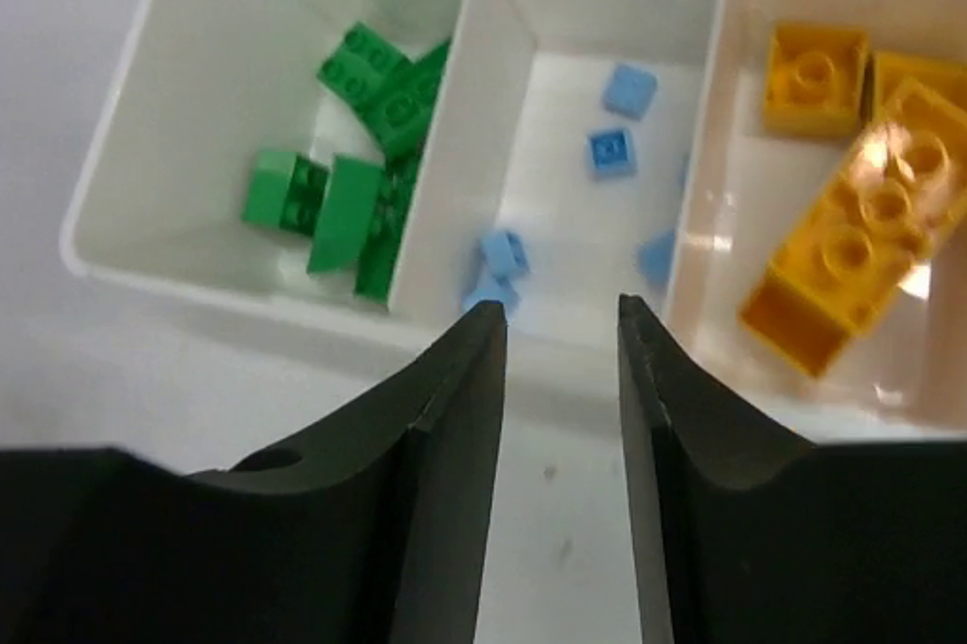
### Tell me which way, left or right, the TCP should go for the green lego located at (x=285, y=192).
Left.

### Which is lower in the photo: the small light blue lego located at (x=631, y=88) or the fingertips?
The fingertips.

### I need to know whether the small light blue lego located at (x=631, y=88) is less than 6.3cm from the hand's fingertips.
No.

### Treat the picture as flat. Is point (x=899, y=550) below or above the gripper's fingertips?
Below.

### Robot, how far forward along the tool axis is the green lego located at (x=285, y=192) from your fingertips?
11.7cm.

